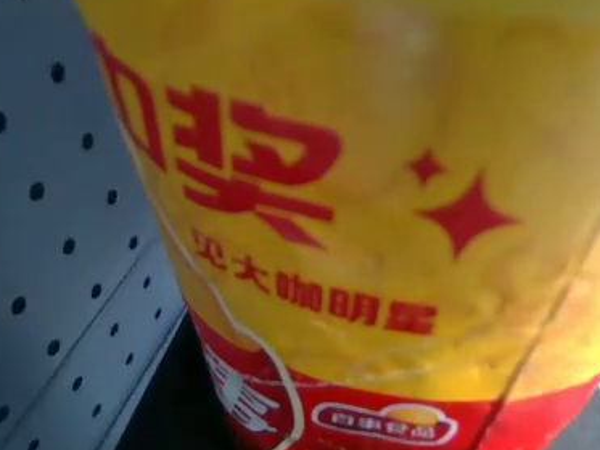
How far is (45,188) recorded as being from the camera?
6.61 inches

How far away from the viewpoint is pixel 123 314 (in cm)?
22.4

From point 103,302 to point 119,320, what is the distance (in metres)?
0.015

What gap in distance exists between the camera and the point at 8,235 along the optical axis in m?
0.157

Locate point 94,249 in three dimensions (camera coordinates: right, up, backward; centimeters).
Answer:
(-7.4, -0.9, -19.8)

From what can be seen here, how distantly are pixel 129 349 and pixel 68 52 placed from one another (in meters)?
0.126

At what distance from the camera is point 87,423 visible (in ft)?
0.703

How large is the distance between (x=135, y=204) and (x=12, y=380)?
0.079 meters

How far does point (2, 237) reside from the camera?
0.155 metres

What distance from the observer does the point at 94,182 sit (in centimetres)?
19.1

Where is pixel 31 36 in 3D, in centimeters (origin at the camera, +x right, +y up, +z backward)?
(-7.3, 5.2, -15.2)

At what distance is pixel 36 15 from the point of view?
15.2 centimetres

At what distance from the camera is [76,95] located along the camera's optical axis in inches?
6.82

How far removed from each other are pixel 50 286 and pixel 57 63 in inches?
2.78

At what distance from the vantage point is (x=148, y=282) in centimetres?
24.1

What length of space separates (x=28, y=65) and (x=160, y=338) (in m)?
0.147

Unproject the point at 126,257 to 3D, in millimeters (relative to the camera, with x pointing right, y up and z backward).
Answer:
(-69, -14, -219)
